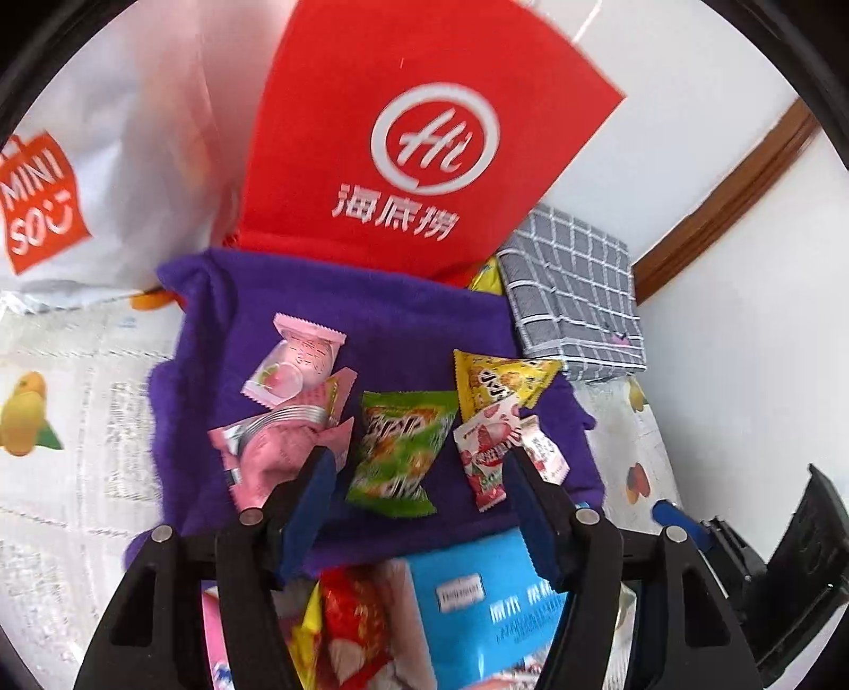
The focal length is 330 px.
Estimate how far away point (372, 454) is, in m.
0.182
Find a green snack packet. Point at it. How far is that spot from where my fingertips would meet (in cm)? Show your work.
Where the fingertips would meet: pixel (417, 453), depth ≈ 13.1 cm
Green snack packet: pixel (408, 427), depth ≈ 18.3 cm
Ahead = object depth - fingertip depth = 18.3 - 13.1 = 5.2 cm
Right of the fingertips ≈ -0.5 cm
Down from the fingertips ≈ -0.1 cm
Total distance = sqrt(ahead^2 + right^2 + down^2) = sqrt(5.2^2 + (-0.5)^2 + (-0.1)^2) = 5.2 cm
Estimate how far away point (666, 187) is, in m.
0.356
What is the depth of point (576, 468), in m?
0.265
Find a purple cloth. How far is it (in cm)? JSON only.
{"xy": [405, 324], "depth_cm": 28.2}
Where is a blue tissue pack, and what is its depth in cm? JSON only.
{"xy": [487, 609], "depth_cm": 13.3}
